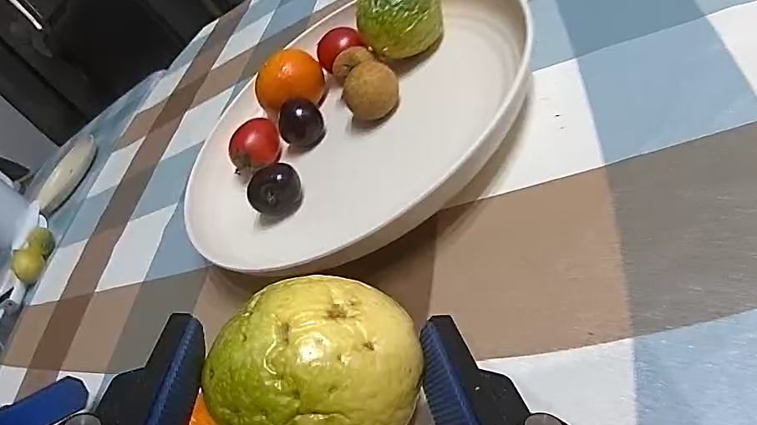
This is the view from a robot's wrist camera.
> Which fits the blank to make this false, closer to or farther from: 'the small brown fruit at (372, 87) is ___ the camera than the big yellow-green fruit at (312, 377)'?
Closer to.
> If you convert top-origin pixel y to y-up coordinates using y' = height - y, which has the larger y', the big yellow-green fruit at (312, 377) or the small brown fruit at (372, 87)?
The small brown fruit.
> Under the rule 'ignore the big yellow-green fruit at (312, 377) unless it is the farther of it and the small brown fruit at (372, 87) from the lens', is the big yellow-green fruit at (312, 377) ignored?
Yes.
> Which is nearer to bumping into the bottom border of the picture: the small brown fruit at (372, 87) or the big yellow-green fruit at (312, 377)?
The big yellow-green fruit.
